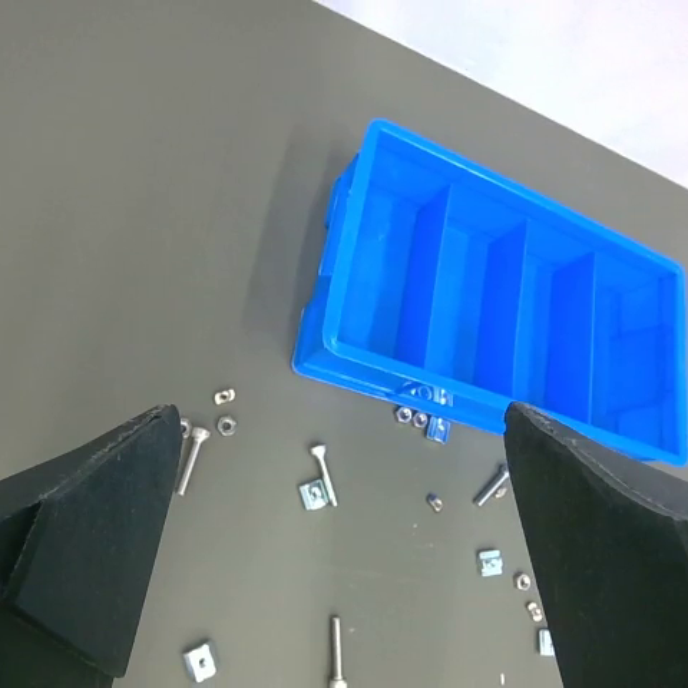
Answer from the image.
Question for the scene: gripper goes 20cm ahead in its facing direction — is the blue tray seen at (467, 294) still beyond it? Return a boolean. true
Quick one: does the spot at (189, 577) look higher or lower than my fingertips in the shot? lower
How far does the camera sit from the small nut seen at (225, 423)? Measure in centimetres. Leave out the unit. 41.5
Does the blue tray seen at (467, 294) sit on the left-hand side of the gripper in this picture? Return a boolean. false
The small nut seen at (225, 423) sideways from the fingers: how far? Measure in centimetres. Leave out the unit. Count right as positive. -8.5
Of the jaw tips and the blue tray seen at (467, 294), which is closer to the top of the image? the blue tray seen at (467, 294)
